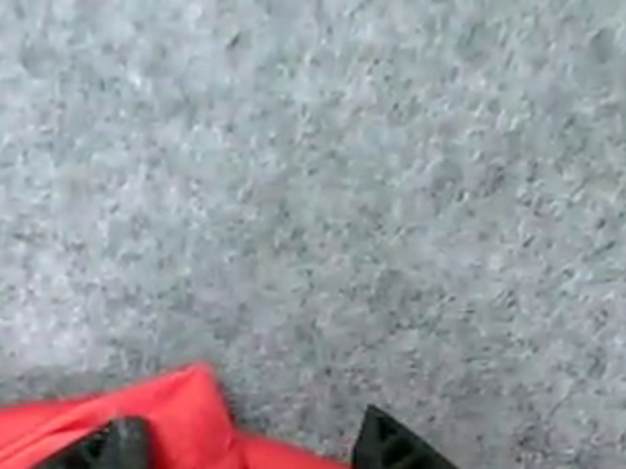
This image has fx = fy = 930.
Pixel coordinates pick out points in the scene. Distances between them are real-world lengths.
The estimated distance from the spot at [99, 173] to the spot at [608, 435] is 9.8 centimetres.
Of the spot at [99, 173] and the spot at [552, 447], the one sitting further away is the spot at [552, 447].
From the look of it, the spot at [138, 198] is 14.3 centimetres from the camera.
